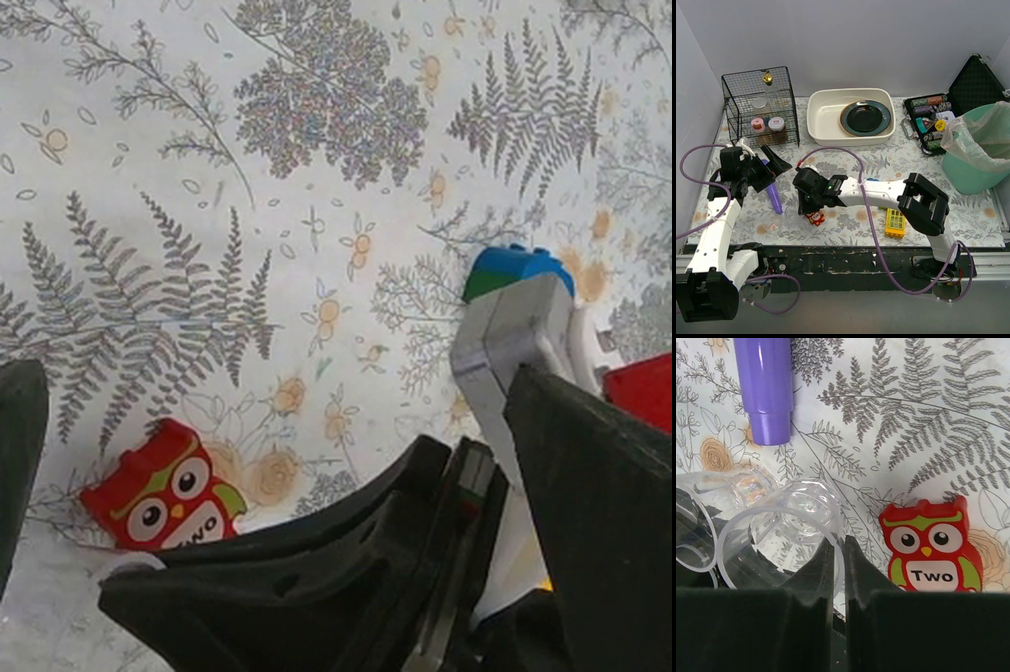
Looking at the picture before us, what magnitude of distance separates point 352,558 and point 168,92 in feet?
0.601

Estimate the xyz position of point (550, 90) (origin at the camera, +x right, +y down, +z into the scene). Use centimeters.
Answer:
(12.6, -14.4, 47.1)

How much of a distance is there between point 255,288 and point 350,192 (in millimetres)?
68

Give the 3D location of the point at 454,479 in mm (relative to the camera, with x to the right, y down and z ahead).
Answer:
(31, 38, 217)

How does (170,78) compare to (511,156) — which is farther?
(511,156)

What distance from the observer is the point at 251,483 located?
0.368 m

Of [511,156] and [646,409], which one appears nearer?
[646,409]

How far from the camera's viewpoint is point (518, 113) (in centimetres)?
45.2

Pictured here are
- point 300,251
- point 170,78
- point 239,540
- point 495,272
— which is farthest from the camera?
point 495,272

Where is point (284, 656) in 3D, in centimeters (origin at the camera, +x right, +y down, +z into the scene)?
(-1.5, 9.2, 23.6)

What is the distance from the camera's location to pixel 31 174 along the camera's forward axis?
262mm

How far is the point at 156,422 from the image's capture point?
12.70 inches

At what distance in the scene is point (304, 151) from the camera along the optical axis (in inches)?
13.64

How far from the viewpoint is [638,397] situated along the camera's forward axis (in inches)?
6.41

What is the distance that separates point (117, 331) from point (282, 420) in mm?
102

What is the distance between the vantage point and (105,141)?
27.9 cm

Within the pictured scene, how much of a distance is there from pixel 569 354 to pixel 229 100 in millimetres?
192

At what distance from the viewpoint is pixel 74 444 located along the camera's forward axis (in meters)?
0.298

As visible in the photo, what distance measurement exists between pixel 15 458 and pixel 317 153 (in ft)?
0.806

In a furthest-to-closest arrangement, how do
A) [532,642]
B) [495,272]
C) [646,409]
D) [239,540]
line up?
[495,272] > [239,540] > [532,642] > [646,409]

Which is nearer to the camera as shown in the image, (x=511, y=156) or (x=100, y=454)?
(x=100, y=454)

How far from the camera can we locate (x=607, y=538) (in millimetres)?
110

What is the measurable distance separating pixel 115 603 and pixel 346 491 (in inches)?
6.94
